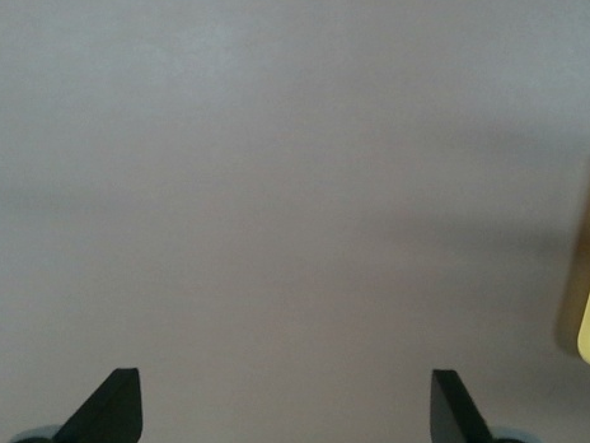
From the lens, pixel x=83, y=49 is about 0.53 meters away.
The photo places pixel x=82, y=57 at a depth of 0.54 meters.
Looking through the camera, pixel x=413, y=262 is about 0.55 meters away.
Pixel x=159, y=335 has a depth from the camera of 0.61 meters.
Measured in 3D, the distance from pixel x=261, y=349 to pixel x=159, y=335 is 0.13 meters.
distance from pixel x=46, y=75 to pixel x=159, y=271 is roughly 0.25 meters
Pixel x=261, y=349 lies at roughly 0.60 meters from the camera.
